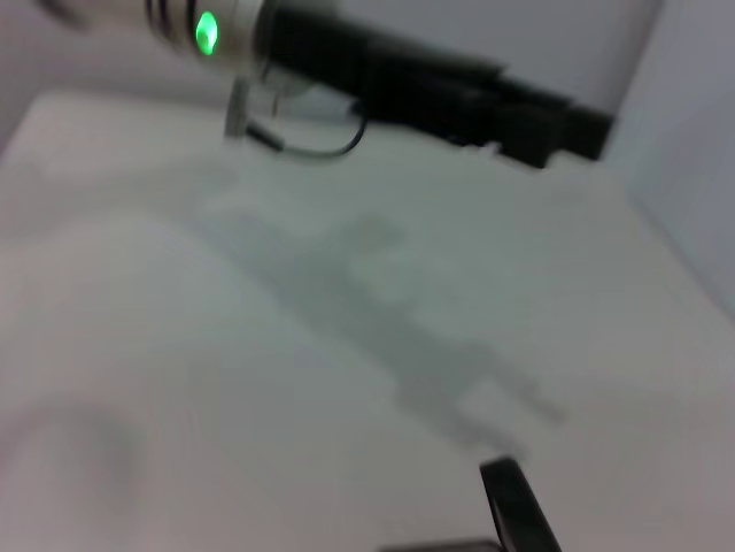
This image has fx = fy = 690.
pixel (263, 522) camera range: 37.2 cm
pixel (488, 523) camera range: 39.7 cm
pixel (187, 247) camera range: 56.4 cm
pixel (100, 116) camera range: 70.3 cm
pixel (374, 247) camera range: 61.6 cm
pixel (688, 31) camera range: 68.1 cm
